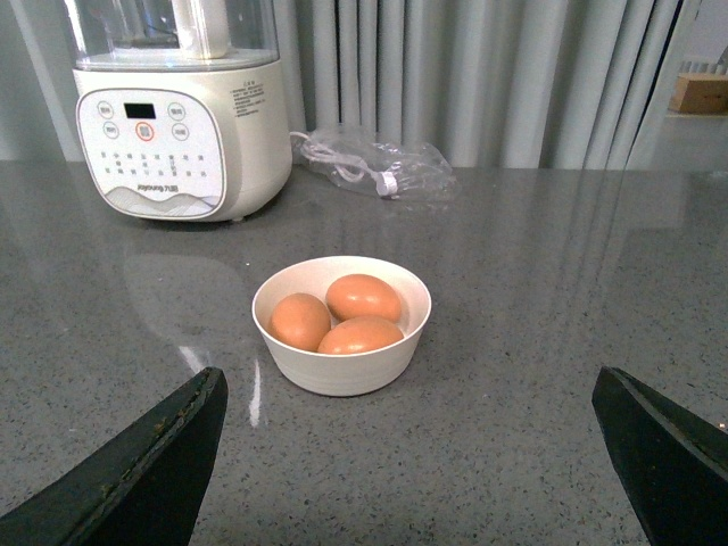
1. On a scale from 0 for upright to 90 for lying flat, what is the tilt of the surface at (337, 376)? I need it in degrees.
16 deg
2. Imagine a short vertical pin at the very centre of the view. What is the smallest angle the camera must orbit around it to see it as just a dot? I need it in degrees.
61 deg
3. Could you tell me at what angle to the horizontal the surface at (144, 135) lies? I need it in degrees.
90 deg
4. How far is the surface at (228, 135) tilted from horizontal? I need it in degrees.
89 deg
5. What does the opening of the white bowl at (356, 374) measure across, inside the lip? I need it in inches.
4.3 inches
